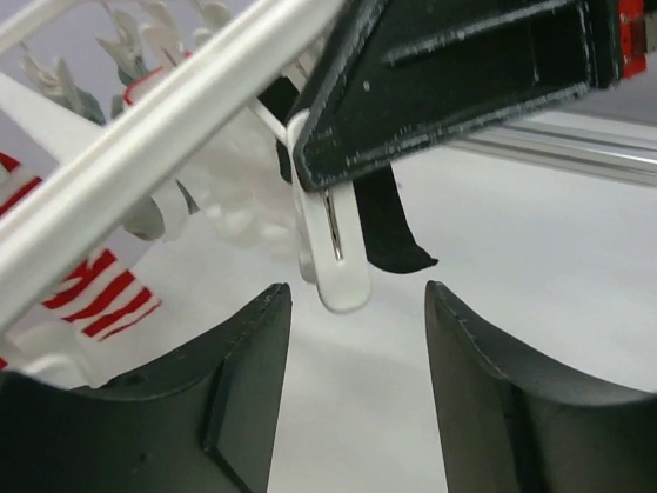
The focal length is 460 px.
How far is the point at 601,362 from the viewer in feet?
1.480

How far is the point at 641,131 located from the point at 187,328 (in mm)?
658

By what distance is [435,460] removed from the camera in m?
0.448

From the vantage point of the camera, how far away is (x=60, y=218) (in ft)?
0.355

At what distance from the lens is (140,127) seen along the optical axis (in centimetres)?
11.2

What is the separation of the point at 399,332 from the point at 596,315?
0.705 feet

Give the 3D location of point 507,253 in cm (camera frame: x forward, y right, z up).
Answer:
(55.1, 21.9, -0.9)

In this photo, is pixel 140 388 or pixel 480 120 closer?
pixel 140 388

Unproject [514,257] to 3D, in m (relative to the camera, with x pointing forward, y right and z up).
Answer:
(0.545, 0.225, -0.013)

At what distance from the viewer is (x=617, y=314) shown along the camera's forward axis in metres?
0.472

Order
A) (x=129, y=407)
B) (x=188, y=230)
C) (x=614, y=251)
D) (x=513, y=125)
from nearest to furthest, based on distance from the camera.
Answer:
1. (x=129, y=407)
2. (x=614, y=251)
3. (x=513, y=125)
4. (x=188, y=230)

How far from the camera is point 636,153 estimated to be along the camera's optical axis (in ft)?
1.780

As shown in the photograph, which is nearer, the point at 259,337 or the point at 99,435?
the point at 99,435

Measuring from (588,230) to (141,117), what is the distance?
557 mm

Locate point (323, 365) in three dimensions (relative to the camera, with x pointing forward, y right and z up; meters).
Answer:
(0.541, -0.005, -0.138)

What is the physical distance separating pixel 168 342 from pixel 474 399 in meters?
0.601

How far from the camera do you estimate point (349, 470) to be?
1.533 ft

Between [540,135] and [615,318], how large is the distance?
265 mm

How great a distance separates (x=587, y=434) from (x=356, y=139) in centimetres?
8.7

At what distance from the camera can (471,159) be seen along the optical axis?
2.142ft

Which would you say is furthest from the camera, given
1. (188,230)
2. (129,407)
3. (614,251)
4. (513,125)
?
(188,230)

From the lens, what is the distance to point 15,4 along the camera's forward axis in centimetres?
51.2

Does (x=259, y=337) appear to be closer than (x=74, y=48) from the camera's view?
Yes
